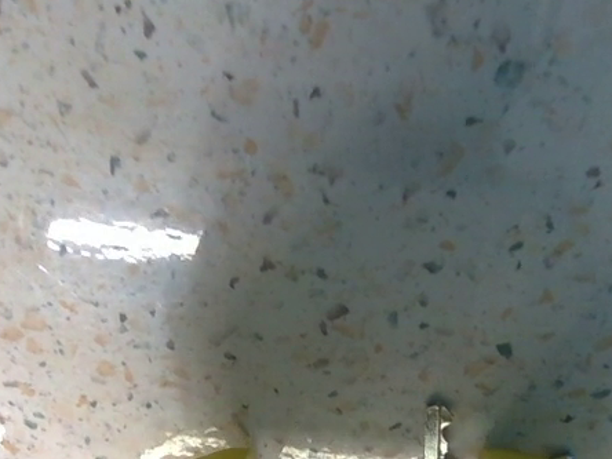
Between the speckled beige table at (330, 145) and the spot at (433, 193), how far is it, in millimeters? Number only. 15
Depth estimate for the speckled beige table at (330, 145), please. (in millimeters) Number only. 73
camera to the spot at (531, 317) distance pls
(in millimeters) Number only. 77
How far back from the lens is the spot at (292, 126), in millimeters? Number only. 72
The spot at (323, 172) is how far from the camera, in millimeters? Number only. 74
I want to know how far the spot at (323, 172) is from the spot at (531, 317). (in millimeters) Number only. 37
The spot at (535, 354) and the spot at (266, 246): distance, in millimeters? Number only. 44
